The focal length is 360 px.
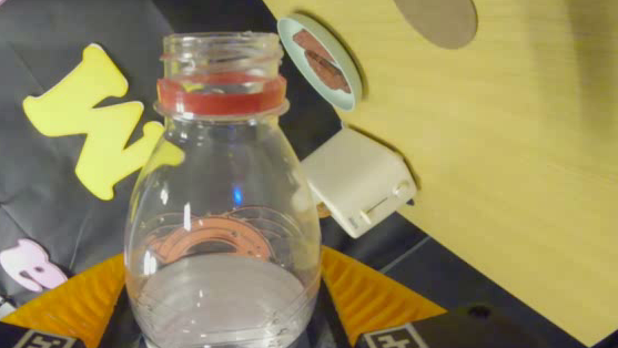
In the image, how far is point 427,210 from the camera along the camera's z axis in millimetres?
726

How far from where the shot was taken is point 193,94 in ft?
0.27

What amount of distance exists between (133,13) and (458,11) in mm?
628

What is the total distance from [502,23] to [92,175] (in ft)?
2.71

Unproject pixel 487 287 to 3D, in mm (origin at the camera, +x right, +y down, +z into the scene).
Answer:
(528, 398, 873)

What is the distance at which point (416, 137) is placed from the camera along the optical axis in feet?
1.74

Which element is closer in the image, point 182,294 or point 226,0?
point 182,294

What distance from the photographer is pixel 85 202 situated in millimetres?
736

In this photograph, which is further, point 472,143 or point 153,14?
point 153,14

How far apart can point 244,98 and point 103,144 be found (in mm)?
750

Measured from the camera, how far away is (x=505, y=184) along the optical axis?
407 millimetres

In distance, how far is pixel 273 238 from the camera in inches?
3.79

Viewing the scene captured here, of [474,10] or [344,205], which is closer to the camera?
[474,10]

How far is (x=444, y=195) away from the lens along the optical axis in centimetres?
60.1

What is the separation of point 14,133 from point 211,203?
0.82 metres

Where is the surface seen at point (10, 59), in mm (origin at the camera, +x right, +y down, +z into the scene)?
(-633, -254, 527)

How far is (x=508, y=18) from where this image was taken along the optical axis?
0.22m

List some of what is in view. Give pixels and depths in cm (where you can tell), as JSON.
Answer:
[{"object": "desk", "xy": [609, 162]}, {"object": "bottle", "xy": [221, 227], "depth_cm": 9.0}]
